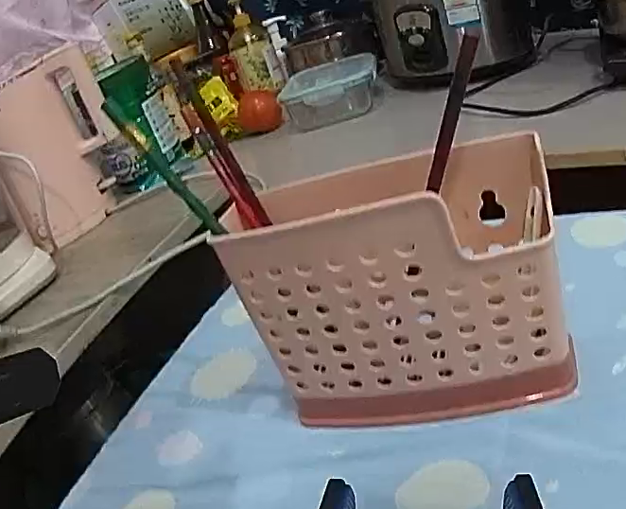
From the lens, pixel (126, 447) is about 0.437 metres away.
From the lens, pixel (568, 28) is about 1.035 metres away.
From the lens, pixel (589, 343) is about 0.345 metres away.
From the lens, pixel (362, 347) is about 0.334 metres away.
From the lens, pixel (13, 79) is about 0.675 metres away.
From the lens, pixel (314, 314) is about 0.332 metres away.
